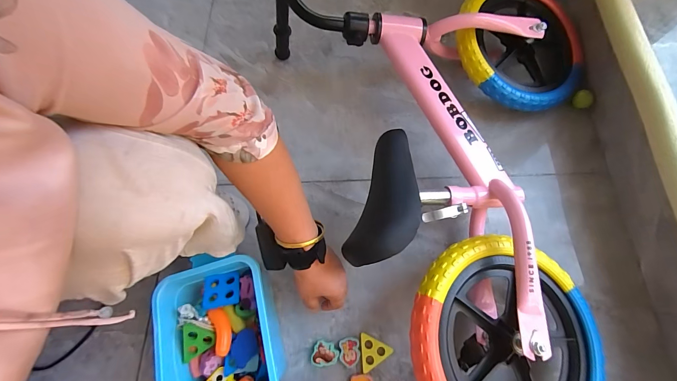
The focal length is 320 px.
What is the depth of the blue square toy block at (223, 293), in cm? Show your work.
Opposite edges: (221, 274), (221, 307)
Real span ≈ 4.8 cm
Span in pixels = 307 - 274 = 33 px
Distance from the camera = focal length × real span / span in pixels = 320 × 4.8 / 33 = 46.5 cm
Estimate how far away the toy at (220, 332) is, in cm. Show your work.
Opposite edges: (216, 308), (225, 356)
Real span ≈ 6.7 cm
Span in pixels = √((225 - 216)² + (356 - 308)²) = 49 px
Distance from the camera = focal length × real span / span in pixels = 320 × 6.7 / 49 = 43.8 cm
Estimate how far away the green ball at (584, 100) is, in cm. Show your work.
Opposite edges: (571, 99), (594, 99)
Real span ≈ 4.3 cm
Span in pixels = 594 - 571 = 23 px
Distance from the camera = focal length × real span / span in pixels = 320 × 4.3 / 23 = 59.8 cm
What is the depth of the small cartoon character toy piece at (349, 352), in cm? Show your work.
Opposite edges: (349, 337), (349, 368)
Real span ≈ 4.7 cm
Span in pixels = 368 - 337 = 31 px
Distance from the camera = focal length × real span / span in pixels = 320 × 4.7 / 31 = 48.5 cm
